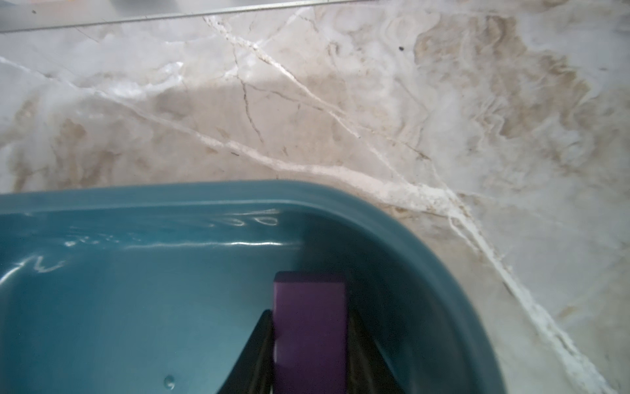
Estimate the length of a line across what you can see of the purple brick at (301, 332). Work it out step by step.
Real span: about 2.6 cm
Edges: (275, 332), (346, 332)
Apparent span = 346 - 275 = 71 px
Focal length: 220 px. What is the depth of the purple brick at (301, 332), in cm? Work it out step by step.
Depth = focal length * real span / apparent span = 220 * 2.6 / 71 = 8.1 cm
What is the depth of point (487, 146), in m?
0.114
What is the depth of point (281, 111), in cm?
12.9
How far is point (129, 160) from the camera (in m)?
0.136
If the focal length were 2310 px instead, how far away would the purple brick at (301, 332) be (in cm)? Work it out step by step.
Depth = focal length * real span / apparent span = 2310 * 2.6 / 71 = 84.6 cm
